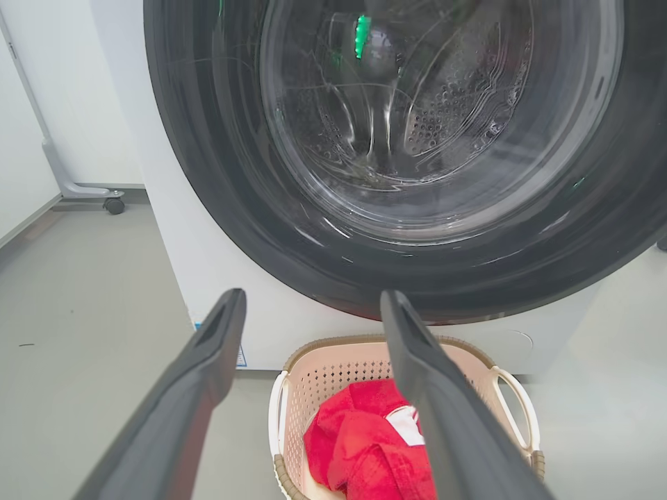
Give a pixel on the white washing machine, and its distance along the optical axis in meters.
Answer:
(201, 292), 0.469 meters

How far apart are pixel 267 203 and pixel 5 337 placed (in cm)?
66.0

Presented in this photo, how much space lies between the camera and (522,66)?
327 mm

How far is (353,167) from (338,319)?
216 mm

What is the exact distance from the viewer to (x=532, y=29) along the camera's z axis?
1.005 feet

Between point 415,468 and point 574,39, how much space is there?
1.428ft

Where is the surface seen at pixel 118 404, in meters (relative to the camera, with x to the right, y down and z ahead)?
(-0.343, 0.248, 0.529)

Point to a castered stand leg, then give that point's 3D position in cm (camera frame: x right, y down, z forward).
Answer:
[103,198], at (-68.8, -15.2, 98.7)

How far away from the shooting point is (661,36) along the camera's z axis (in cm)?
25.9

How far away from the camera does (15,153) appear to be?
77.7 cm

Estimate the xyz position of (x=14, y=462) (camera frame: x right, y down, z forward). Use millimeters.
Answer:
(-453, 302, 449)

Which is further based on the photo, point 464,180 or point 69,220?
point 69,220

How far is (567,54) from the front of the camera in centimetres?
30.6

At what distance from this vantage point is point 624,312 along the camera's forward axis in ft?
2.402

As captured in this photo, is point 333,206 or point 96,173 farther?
point 96,173

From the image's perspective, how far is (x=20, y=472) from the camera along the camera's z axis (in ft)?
1.442

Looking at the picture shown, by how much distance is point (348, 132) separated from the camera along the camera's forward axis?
38.1 centimetres

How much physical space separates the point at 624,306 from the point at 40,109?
4.854ft

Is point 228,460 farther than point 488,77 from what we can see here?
Yes
